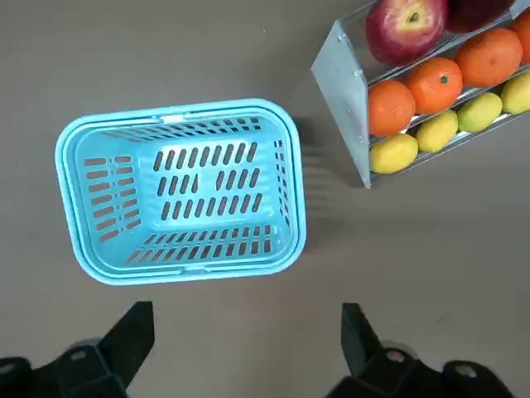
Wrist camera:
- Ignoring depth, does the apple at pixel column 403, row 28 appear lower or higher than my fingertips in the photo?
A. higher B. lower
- A
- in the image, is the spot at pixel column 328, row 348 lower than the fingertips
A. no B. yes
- B
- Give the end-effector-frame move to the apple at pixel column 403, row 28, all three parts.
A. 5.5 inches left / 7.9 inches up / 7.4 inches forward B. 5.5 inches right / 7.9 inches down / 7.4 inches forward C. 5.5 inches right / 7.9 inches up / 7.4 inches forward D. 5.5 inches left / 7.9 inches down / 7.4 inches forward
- C
